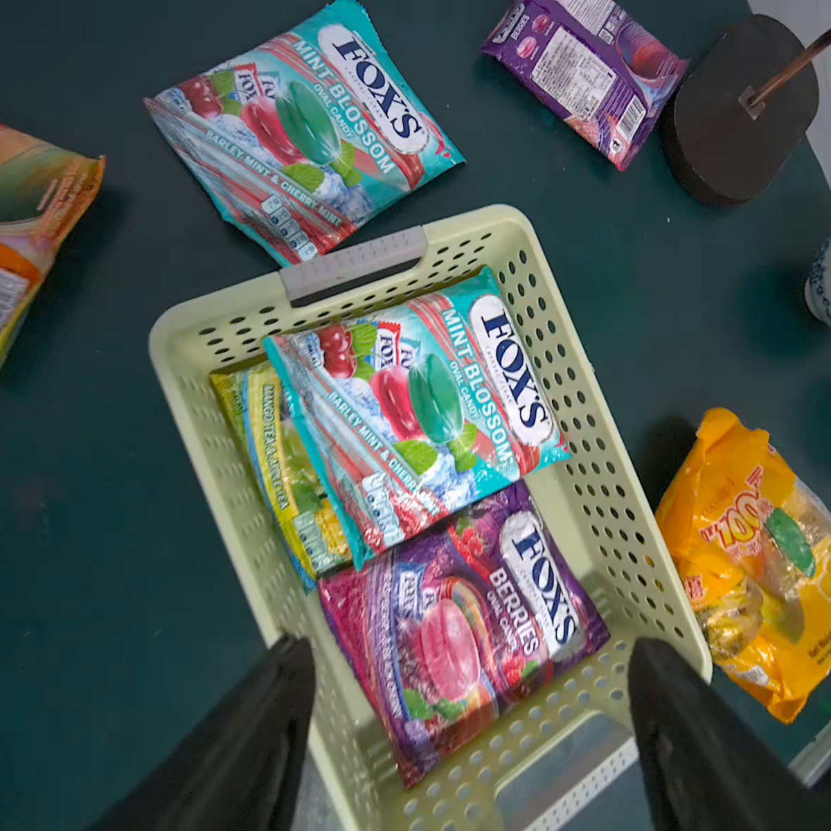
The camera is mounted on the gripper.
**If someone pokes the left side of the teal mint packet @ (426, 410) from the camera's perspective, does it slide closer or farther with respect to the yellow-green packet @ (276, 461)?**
farther

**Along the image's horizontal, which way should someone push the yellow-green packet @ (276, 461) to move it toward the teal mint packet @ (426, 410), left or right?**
right

